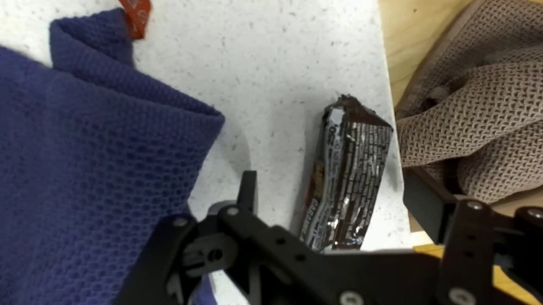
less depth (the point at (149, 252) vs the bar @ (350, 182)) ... point at (149, 252)
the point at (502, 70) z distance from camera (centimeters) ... 22.1
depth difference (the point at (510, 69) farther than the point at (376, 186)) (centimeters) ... 7.2
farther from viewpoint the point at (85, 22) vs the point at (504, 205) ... point at (504, 205)
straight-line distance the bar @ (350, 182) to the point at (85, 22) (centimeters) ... 15.2
